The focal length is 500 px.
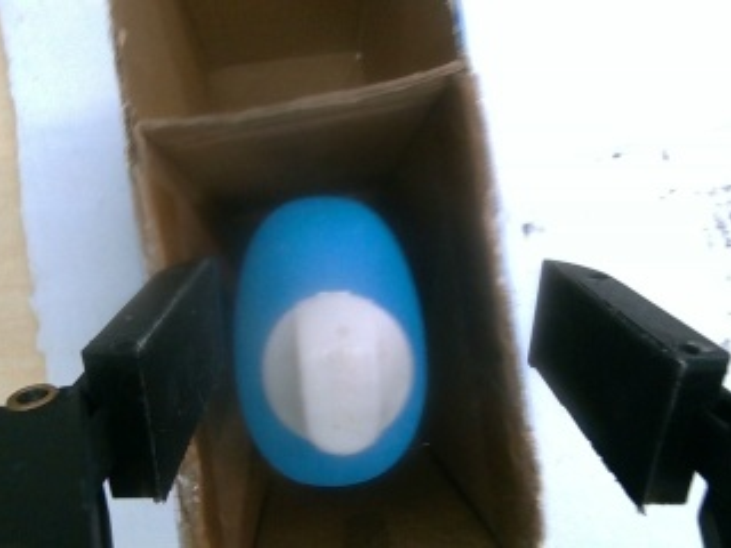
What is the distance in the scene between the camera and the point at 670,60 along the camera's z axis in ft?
1.089

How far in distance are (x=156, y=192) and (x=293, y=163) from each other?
65mm

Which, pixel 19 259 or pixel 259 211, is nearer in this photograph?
pixel 259 211

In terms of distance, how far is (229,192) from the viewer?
21.5 cm

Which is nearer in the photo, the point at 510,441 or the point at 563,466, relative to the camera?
the point at 510,441

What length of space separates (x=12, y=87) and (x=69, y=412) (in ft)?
1.091

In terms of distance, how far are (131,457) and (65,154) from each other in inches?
11.59

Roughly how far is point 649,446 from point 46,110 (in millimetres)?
355

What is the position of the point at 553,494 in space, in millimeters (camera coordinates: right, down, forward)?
(113, 133, 306)

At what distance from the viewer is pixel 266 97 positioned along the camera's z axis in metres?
0.301

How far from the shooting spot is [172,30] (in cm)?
20.8

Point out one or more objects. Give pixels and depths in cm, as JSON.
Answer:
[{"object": "blue bottle", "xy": [330, 275], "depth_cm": 12.1}, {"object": "cardboard divider", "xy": [302, 108], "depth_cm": 14.6}, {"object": "white cap", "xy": [336, 371], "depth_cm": 10.2}]

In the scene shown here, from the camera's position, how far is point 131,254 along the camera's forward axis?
0.975 ft

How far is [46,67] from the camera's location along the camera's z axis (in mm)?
300

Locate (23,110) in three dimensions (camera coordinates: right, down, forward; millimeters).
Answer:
(-217, -104, 298)

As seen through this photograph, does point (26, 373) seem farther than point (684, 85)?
No

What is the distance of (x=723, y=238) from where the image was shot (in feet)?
1.072

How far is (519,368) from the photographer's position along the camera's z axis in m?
0.143
